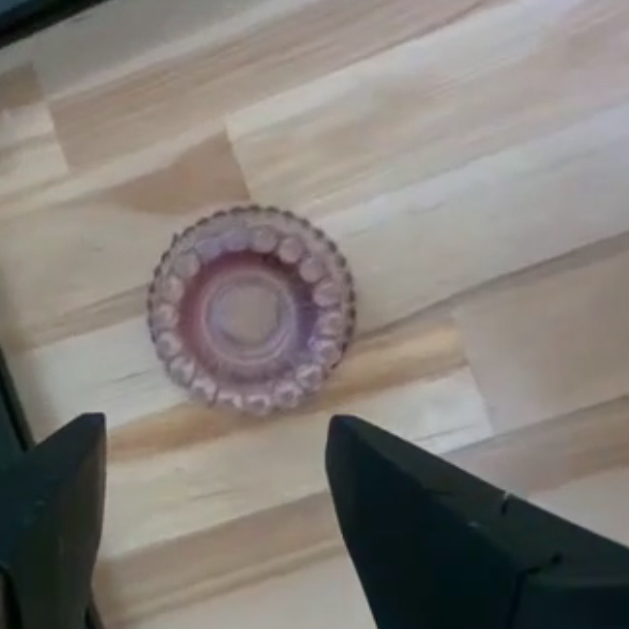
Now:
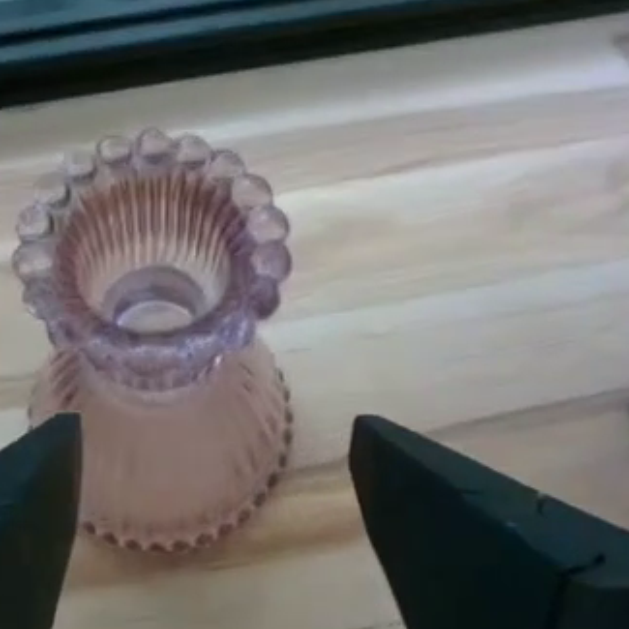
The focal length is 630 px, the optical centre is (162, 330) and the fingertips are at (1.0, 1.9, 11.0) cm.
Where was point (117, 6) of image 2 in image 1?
out of view
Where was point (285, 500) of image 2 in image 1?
[354, 359]
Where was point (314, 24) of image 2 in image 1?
out of view
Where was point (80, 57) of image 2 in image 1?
out of view
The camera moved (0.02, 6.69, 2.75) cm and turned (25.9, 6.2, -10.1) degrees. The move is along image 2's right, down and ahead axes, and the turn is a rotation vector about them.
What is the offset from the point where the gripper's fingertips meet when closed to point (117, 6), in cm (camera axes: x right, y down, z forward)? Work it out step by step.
Match in image 1: out of view, so can't triangulate
Depth by eye ≈ 21.7 cm
Right of the camera = (x - centre x) * depth / focal length = (117 - 162) * 21.7 / 630 = -1.6 cm
Down from the camera = (y - centre y) * depth / focal length = (6 - 330) * 21.7 / 630 = -11.2 cm
Offset = (right, down, depth) - fingertips = (-1.6, -11.2, 21.7) - (1.0, 1.9, 11.0) = (-2.6, -13.1, 10.7) cm
Between the fingers? no
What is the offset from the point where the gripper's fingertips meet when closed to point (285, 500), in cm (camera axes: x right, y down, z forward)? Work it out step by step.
Match in image 1: (354, 359)
Lens distortion: small
Without the rotation = (354, 359) rotated by (-25.9, -6.2, 10.1) degrees = (267, 699)
Disparity in y = 699 - 500 = 199 px
Pixels from centre = 699 - 330 = 369 px
Depth = (focal length * move down - pixels from centre * move ahead) / disparity = (630 * 6.69 - 369 * 2.75) / 199 = (4214.7 - 1014.75) / 199 = 3199.95 / 199 = 16.1 cm
Right of the camera = (x - centre x) * depth / focal length = (285 - 162) * 16.1 / 630 = 3.1 cm
Down from the camera = (y - centre y) * depth / focal length = (500 - 330) * 16.1 / 630 = 4.3 cm
Offset = (right, down, depth) - fingertips = (3.1, 4.3, 16.1) - (1.0, 1.9, 11.0) = (2.1, 2.4, 5.1) cm
Between the fingers? no
